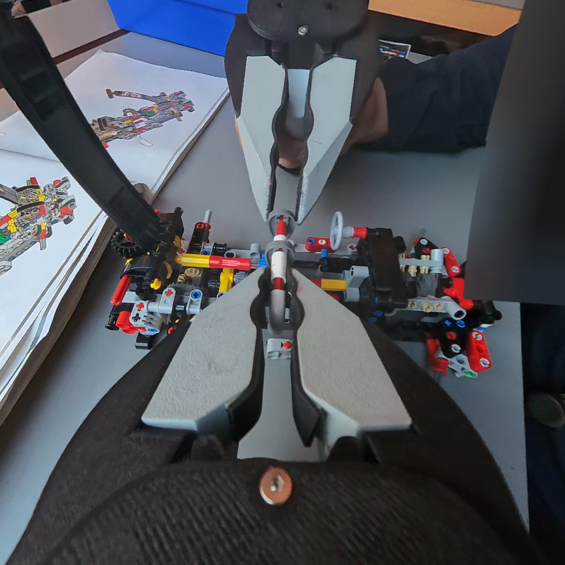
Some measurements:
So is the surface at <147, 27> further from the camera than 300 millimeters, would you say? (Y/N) Y
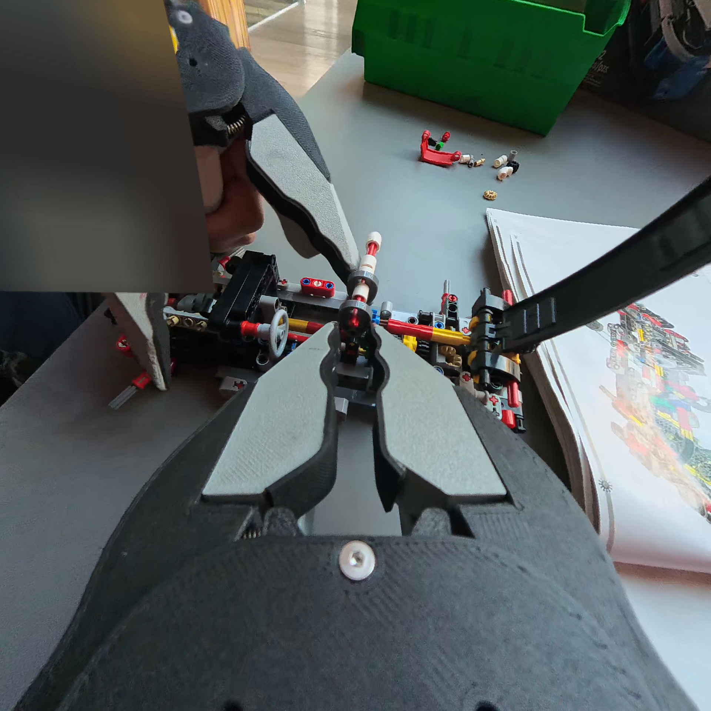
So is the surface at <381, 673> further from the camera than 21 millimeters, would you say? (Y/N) Y
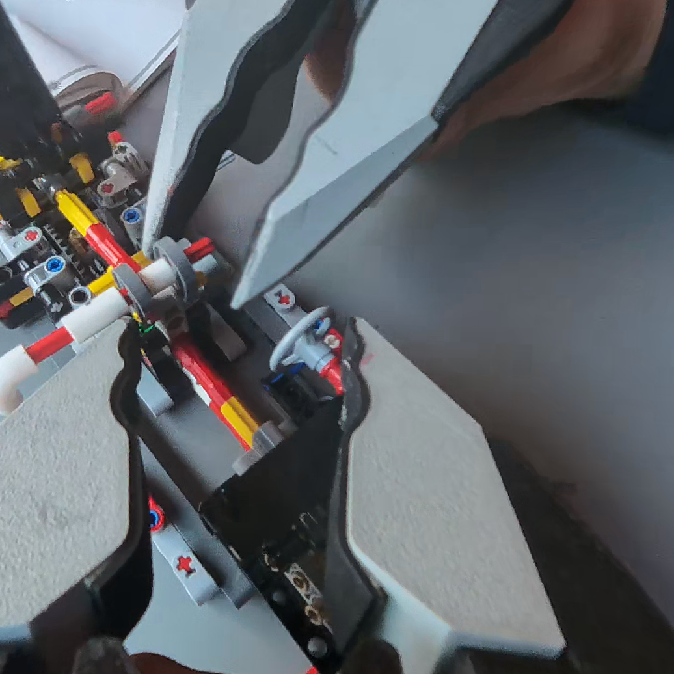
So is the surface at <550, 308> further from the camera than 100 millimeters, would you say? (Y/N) Y
